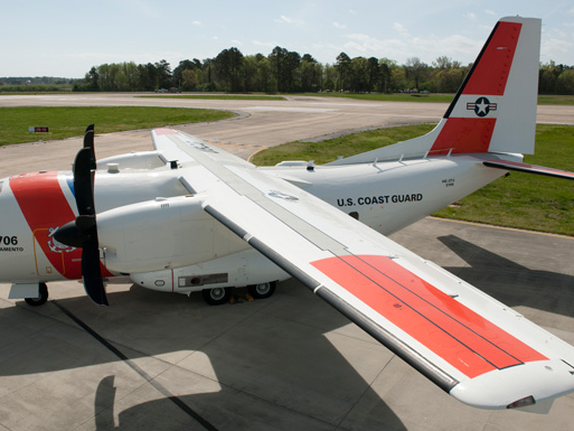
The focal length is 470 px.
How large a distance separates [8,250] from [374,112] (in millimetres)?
61717

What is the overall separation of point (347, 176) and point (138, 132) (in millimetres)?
37542

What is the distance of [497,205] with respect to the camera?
2290 cm

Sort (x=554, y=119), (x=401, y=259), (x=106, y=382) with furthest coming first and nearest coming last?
(x=554, y=119) → (x=106, y=382) → (x=401, y=259)

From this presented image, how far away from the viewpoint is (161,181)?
1297 centimetres

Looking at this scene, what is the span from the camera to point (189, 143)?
18911 millimetres

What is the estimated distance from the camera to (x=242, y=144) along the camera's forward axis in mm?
39125

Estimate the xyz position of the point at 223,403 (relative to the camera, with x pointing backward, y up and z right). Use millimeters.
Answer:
(-9018, -3633, -1238)

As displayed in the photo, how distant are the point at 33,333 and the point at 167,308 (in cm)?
334

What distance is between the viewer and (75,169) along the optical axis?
933cm

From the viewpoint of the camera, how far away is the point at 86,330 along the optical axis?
11.6 m

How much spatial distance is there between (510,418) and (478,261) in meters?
8.27

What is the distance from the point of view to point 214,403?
902 cm

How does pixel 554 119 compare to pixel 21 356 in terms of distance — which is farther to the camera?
pixel 554 119

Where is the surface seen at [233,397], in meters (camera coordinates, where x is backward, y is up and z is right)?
(-9.17, -3.58, -1.06)

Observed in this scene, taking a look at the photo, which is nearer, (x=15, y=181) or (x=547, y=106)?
(x=15, y=181)

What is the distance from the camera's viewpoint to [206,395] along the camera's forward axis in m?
9.24

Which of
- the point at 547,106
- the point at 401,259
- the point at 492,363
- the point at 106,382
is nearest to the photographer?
the point at 492,363

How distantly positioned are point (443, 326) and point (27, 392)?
812 cm

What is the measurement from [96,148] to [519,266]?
32.5 meters

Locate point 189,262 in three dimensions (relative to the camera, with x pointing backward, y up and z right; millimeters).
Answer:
(-11424, -1153, -2396)

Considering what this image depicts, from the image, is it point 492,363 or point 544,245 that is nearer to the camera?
point 492,363

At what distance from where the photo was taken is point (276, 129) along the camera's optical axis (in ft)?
162
